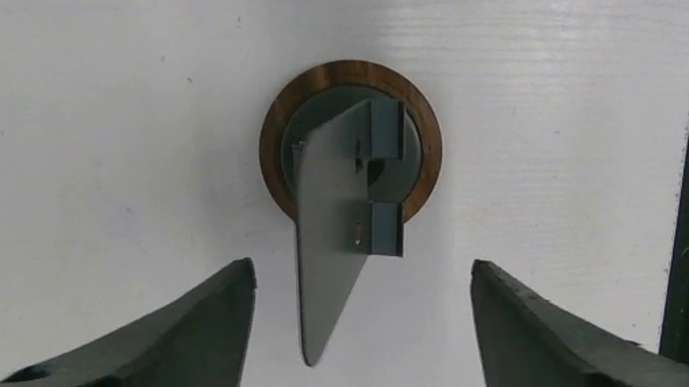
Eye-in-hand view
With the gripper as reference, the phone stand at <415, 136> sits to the right.
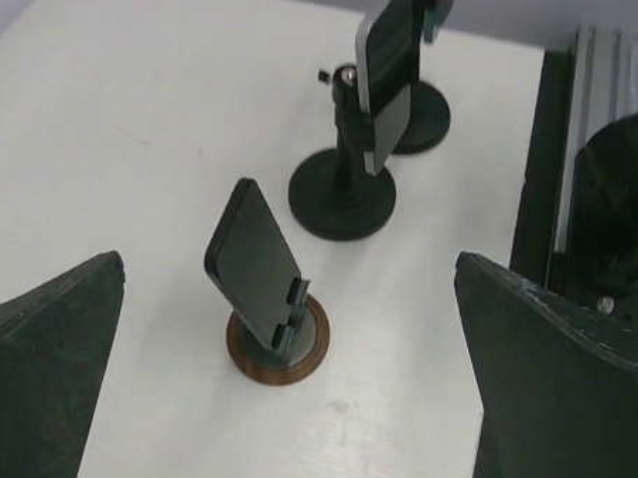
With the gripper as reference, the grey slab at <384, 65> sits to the right.
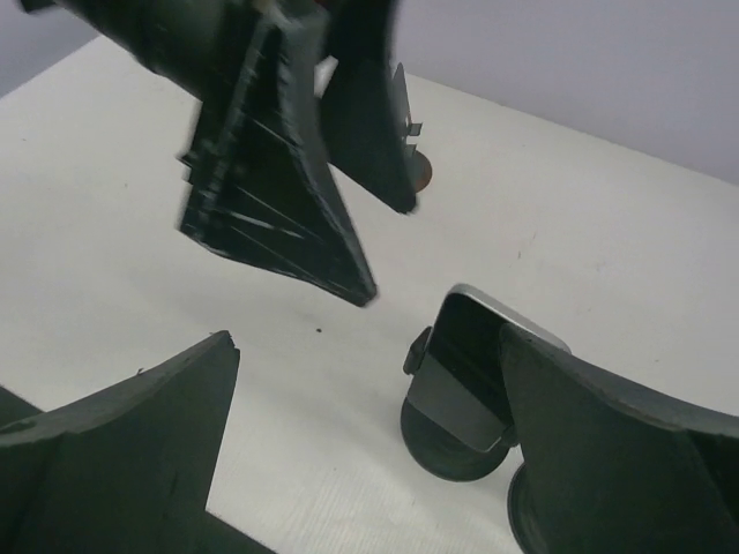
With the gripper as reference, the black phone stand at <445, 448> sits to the right.
